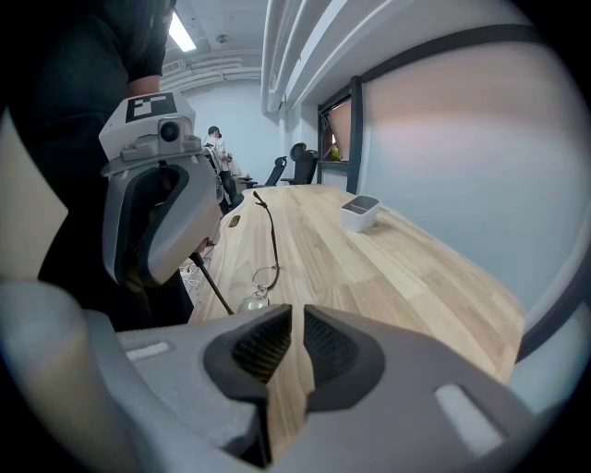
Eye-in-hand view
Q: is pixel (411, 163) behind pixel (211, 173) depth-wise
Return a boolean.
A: true
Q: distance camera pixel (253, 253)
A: about 34.0 cm
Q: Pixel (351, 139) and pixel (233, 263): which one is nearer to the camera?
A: pixel (233, 263)
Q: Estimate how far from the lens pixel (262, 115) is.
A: about 215.6 cm
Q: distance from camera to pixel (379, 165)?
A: about 101.8 cm
